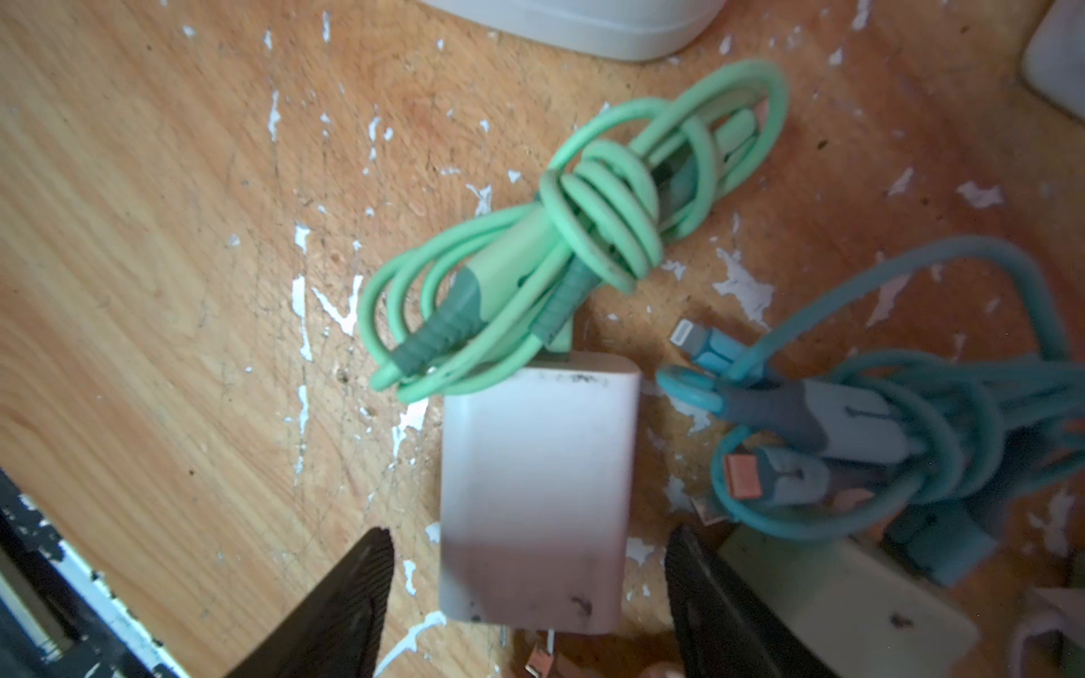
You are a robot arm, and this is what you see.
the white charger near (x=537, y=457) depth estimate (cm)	8.6
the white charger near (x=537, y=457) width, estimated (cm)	4.4
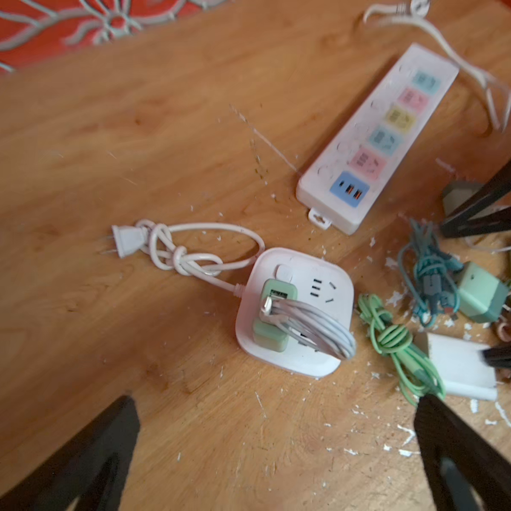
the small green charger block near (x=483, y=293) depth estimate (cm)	27.9
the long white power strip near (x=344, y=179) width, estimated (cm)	7.7
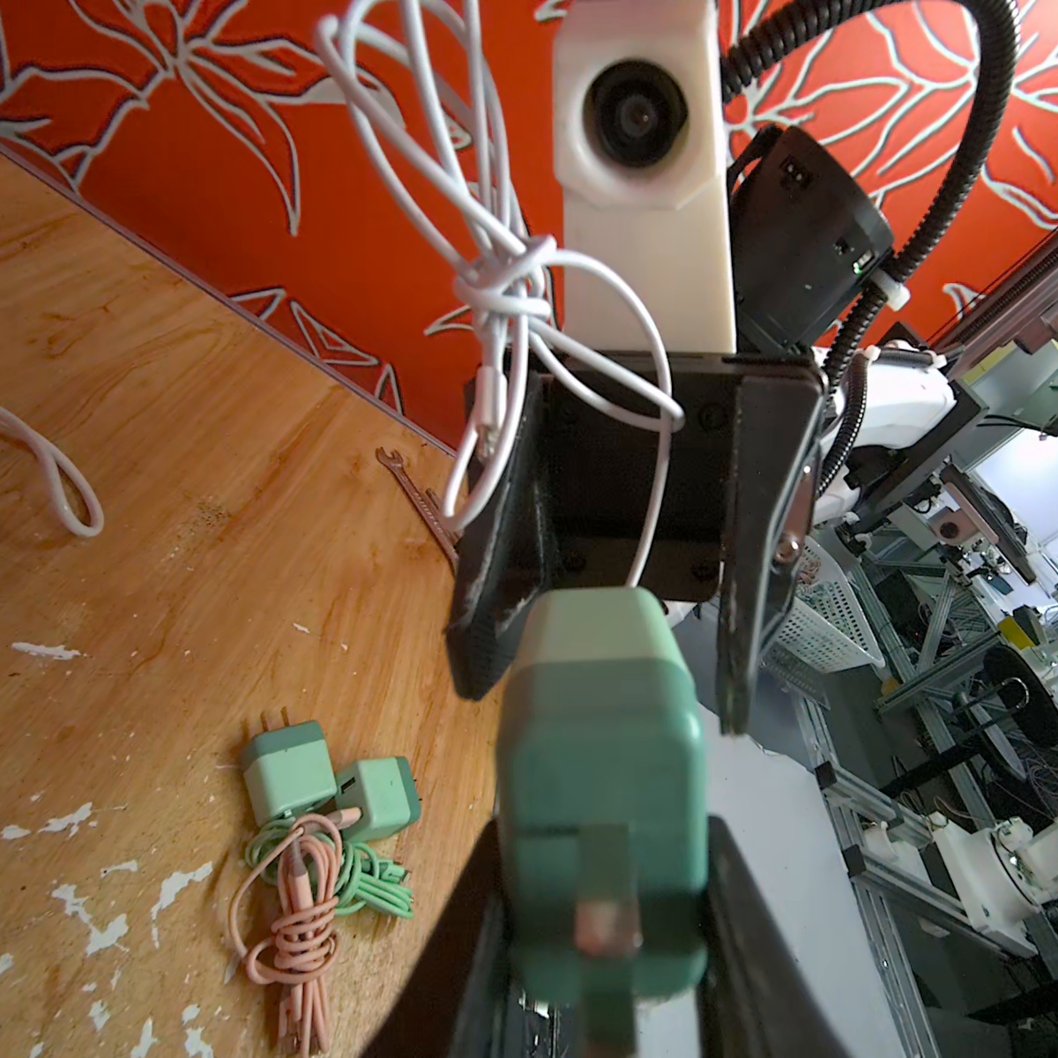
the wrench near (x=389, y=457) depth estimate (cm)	62.8
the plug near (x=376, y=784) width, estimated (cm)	4.6
